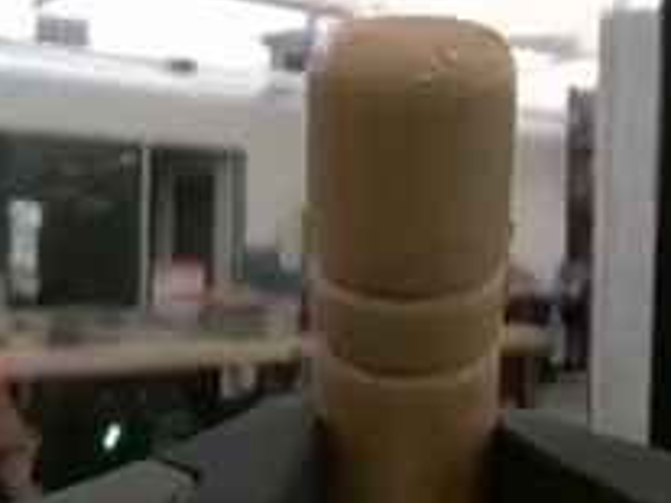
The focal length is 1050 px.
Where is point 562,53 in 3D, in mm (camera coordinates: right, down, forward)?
(1038, -909, 4891)

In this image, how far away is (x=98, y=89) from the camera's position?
194.03 inches

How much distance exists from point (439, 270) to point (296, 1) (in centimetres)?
507.8

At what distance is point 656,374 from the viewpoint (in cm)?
60.6

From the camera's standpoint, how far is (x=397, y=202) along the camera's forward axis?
0.084 m

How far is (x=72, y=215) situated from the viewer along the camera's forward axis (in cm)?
489.0

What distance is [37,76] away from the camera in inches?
192.40

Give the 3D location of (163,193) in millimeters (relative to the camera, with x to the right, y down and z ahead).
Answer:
(-819, -274, 4954)

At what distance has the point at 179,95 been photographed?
195.83 inches

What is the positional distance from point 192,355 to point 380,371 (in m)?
3.104

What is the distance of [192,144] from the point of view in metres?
4.983

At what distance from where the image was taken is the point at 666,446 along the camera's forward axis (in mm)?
600

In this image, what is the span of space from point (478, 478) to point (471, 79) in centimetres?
3.7

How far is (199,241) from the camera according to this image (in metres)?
4.980

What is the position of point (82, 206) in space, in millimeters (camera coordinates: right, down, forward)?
(-1191, -211, 4895)
